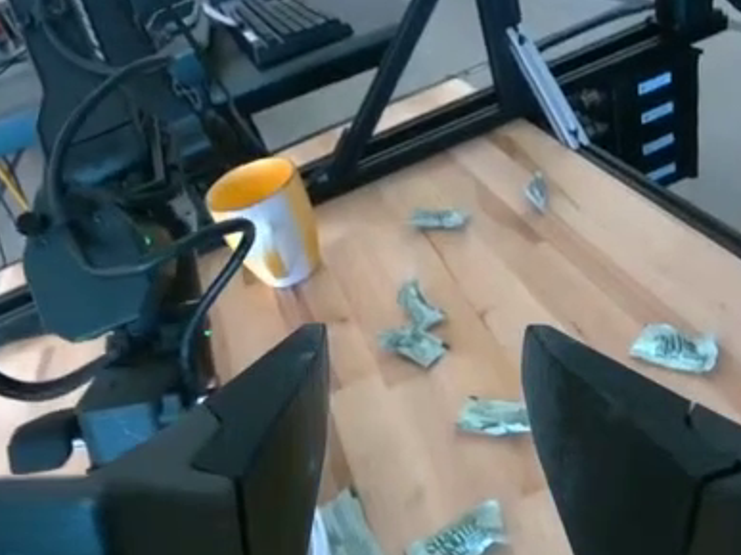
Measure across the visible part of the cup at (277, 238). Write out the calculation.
Real size ≈ 12.2 cm
Endpoints: (241, 165), (299, 282)
Size in the image = √((299 − 241)² + (282 − 165)²) = 131 px
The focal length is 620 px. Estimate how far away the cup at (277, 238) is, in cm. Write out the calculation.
Depth = focal length × real size / size in the image = 620 × 12.2 / 131 = 57.7 cm
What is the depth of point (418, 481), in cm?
38.3
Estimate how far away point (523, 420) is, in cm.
38.7
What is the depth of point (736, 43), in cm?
218.4
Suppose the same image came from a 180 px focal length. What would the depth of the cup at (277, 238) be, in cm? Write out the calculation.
Depth = focal length × real size / size in the image = 180 × 12.2 / 131 = 16.8 cm
